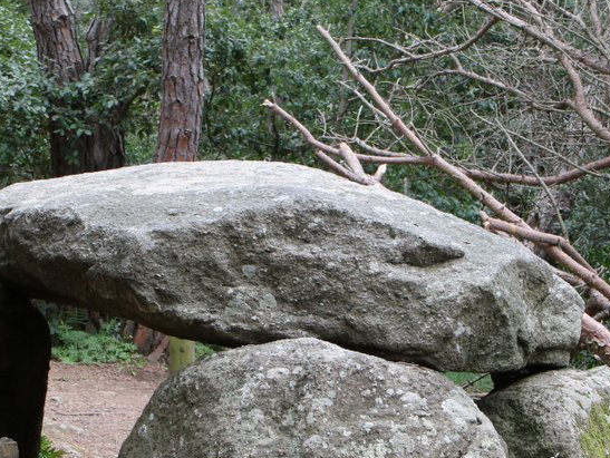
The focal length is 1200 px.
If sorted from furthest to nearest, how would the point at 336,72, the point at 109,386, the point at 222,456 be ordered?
the point at 336,72
the point at 109,386
the point at 222,456

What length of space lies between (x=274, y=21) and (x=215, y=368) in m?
9.18

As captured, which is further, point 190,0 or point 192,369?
point 190,0

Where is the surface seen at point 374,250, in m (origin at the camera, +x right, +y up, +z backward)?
(0.30, -0.10, -5.32)

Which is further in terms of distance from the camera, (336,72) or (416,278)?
(336,72)

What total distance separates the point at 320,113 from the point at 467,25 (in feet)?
6.49

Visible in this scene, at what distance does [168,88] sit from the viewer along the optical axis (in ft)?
38.6

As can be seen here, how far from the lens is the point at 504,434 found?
5.54 metres

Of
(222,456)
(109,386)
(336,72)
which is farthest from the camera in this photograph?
(336,72)

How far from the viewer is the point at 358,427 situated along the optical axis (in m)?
4.89

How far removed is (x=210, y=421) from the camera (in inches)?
196

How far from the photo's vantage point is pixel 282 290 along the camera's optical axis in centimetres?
529

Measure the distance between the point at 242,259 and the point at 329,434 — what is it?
2.91 ft

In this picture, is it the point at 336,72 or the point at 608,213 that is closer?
the point at 608,213

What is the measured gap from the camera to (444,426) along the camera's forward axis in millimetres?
4999

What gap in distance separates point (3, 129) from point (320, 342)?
8.26 metres

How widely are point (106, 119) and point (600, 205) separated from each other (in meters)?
5.13

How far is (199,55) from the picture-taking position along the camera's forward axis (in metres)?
11.8

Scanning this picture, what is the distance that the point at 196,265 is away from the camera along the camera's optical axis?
17.0ft

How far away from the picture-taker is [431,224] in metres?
5.59

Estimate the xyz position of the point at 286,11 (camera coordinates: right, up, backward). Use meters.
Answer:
(-0.25, 2.69, -15.15)

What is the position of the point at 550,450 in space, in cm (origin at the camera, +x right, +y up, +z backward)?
(109, -99, -539)

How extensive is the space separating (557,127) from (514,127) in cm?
47
